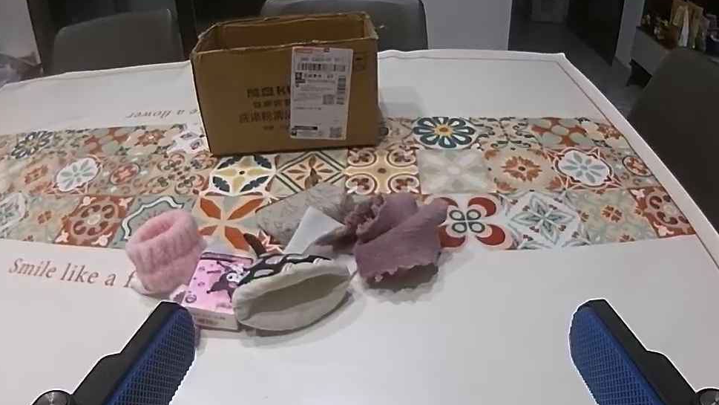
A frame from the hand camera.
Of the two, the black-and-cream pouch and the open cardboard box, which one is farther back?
The open cardboard box.

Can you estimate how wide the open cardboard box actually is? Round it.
Around 23cm.

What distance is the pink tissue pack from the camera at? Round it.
Around 38cm.

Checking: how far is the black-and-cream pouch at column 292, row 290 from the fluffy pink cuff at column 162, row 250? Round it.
Around 13cm.

